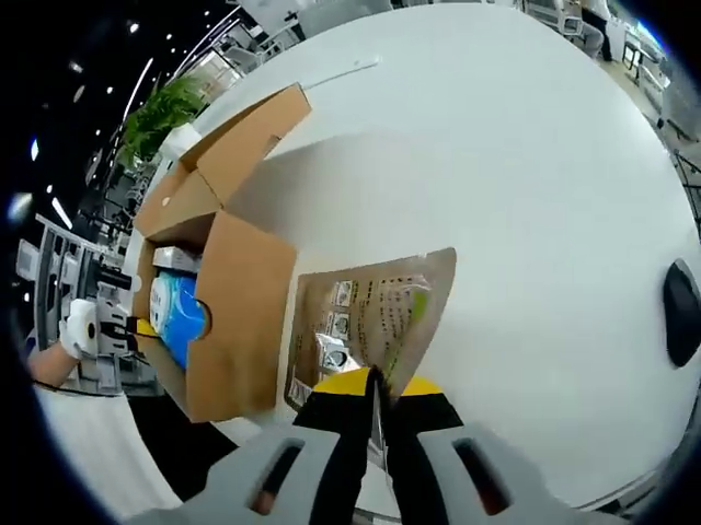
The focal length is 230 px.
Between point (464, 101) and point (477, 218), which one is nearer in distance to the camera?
point (477, 218)

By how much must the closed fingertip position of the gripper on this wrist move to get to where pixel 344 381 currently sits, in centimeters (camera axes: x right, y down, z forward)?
(-2.1, -0.5, -3.3)

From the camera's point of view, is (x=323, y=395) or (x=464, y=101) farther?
(x=464, y=101)

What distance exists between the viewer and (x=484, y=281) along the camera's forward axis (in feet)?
0.469

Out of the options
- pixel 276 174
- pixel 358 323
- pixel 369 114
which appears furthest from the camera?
pixel 276 174

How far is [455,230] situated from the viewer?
6.31 inches

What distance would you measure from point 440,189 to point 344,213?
8.7 cm

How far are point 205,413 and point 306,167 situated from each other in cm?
26.2

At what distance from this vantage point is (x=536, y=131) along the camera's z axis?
0.148 meters

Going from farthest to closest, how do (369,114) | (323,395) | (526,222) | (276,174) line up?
(276,174) > (369,114) > (526,222) > (323,395)

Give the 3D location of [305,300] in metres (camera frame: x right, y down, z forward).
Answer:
(-0.048, 0.025, 0.175)

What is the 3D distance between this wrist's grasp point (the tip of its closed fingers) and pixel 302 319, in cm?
7.7

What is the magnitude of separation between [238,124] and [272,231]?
13.1cm

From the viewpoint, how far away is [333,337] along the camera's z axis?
5.31 inches

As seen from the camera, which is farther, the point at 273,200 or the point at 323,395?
the point at 273,200

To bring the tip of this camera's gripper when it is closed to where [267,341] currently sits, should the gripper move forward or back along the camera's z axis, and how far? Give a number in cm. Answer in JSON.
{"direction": "forward", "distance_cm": 4.8}

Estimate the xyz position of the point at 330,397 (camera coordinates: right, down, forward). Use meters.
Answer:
(-0.014, 0.052, 0.082)

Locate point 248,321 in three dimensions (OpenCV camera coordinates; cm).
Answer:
(-9.0, 4.0, 15.6)

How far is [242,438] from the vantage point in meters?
0.186

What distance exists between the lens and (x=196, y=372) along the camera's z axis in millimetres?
110

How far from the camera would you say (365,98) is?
0.808ft

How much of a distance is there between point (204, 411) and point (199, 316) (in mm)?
84

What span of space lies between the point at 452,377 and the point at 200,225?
0.766ft

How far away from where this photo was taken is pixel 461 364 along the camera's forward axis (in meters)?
0.134

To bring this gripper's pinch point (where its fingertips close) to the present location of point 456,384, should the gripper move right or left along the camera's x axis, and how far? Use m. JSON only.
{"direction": "right", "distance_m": 0.049}

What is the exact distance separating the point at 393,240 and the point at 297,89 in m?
0.183

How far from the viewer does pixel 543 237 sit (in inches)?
5.16
